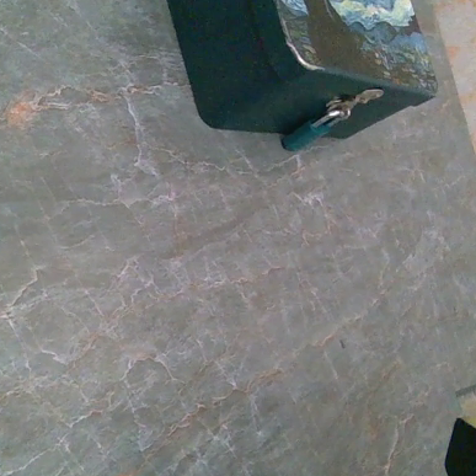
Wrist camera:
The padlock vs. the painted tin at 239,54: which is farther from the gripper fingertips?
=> padlock
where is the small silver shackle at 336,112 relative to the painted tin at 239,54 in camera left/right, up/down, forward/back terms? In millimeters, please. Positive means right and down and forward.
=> +66, +14, +52
